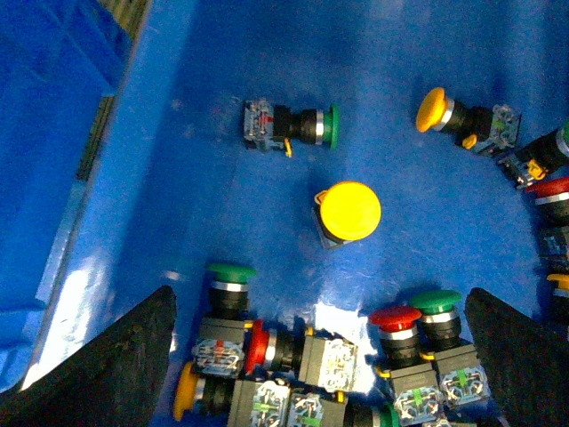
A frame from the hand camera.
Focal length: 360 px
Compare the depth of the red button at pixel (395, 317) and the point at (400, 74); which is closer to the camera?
red button at pixel (395, 317)
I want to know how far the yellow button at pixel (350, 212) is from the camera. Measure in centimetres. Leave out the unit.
20.9
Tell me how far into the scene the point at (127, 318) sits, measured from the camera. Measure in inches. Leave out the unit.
3.2
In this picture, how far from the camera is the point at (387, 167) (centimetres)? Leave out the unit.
28.7
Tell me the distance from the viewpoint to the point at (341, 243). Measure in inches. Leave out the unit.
9.7
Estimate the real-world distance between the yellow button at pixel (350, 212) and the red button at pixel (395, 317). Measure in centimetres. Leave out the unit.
8.4
